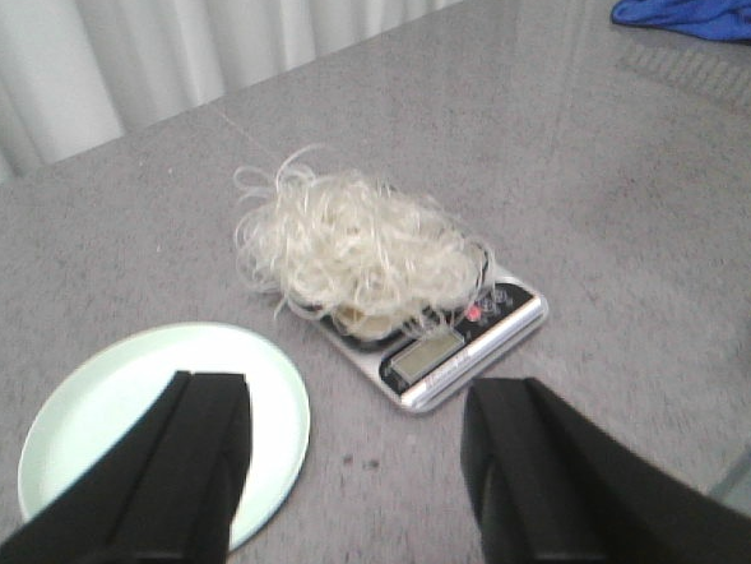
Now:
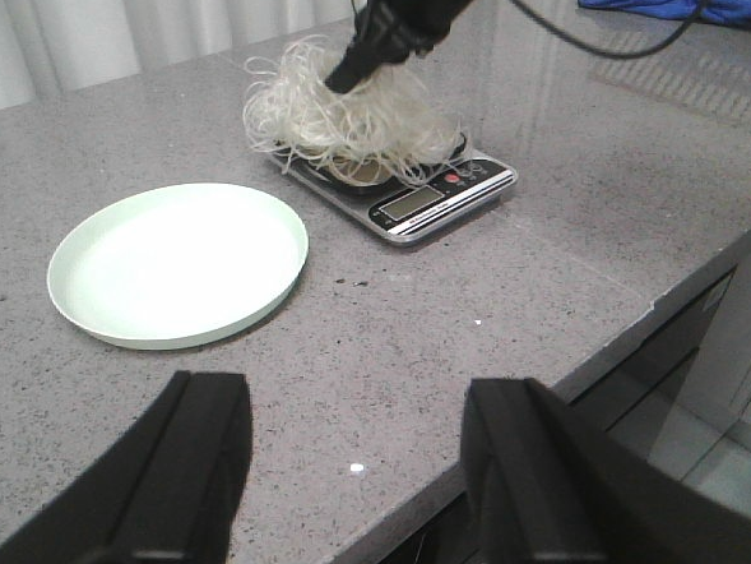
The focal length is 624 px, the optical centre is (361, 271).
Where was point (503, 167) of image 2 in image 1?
[531, 295]
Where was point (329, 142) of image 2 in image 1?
[332, 299]
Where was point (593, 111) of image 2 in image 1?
[630, 188]
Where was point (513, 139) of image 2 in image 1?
[541, 235]
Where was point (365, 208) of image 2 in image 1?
[375, 359]
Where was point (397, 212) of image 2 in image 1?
[412, 367]
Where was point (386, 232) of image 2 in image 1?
[400, 400]
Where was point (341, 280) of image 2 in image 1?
[348, 457]
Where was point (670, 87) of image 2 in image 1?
[716, 148]
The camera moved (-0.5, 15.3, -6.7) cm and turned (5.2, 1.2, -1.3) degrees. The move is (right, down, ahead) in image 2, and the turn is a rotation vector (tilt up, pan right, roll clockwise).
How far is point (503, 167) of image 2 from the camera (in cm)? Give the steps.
Match in image 1: (531, 295)
Lens distortion: small
With the camera's turn undone = (531, 295) rotated by (-5.2, -1.2, 1.3) degrees = (517, 356)
Parallax in y = 356 - 167 = 189 px
Pixels from centre = 356 - 271 = 85 px
Depth = (focal length * move down - pixels from centre * move ahead) / parallax = (624 * 15.3 - 85 * (-6.7)) / 189 = (9547.2 - (-569.5)) / 189 = 10116.7 / 189 = 53.5 cm
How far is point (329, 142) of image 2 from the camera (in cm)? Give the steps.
Match in image 1: (332, 299)
Lens distortion: small
With the camera's turn undone = (332, 299) rotated by (-5.2, -1.2, 1.3) degrees = (317, 355)
Parallax in y = 355 - 142 = 213 px
Pixels from centre = 355 - 271 = 84 px
Depth = (focal length * move down - pixels from centre * move ahead) / parallax = (624 * 15.3 - 84 * (-6.7)) / 213 = (9547.2 - (-562.8)) / 213 = 10110 / 213 = 47.5 cm
